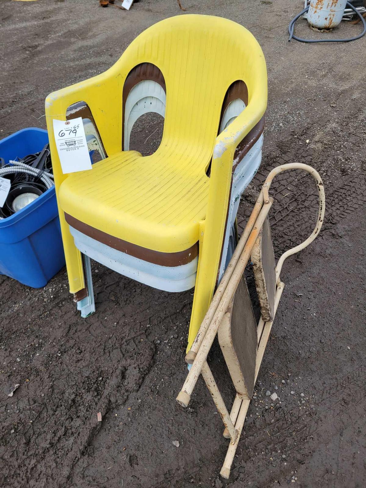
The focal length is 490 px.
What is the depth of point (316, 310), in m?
1.532
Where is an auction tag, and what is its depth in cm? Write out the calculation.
Location: (72, 145)
Endpoints: (66, 120), (78, 170)
Apparent span = sqrt((78 - 66)^2 + (170 - 120)^2) = 51 px
Physical span ≈ 13.6 cm
Distance from the camera = focal length * physical span / apparent span = 490 * 13.6 / 51 = 130.7 cm
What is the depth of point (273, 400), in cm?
132.7
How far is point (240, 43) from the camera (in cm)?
133.0
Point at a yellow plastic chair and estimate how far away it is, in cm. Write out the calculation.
Location: (184, 168)
Endpoints: (87, 314), (209, 17)
Apparent span = sqrt((209 - 87)^2 + (314 - 17)^2) = 321 px
Physical span ≈ 87.7 cm
Distance from the camera = focal length * physical span / apparent span = 490 * 87.7 / 321 = 133.9 cm
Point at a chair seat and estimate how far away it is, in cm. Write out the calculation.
Location: (141, 199)
Endpoints: (60, 194), (205, 202)
Apparent span = sqrt((205 - 60)^2 + (202 - 194)^2) = 145 px
Physical span ≈ 37.6 cm
Distance from the camera = focal length * physical span / apparent span = 490 * 37.6 / 145 = 127.1 cm
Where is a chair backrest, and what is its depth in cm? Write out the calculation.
Location: (196, 76)
Endpoints: (190, 168), (202, 16)
Apparent span = sqrt((202 - 190)^2 + (168 - 16)^2) = 152 px
Physical span ≈ 44.3 cm
Distance from the camera = focal length * physical span / apparent span = 490 * 44.3 / 152 = 142.8 cm
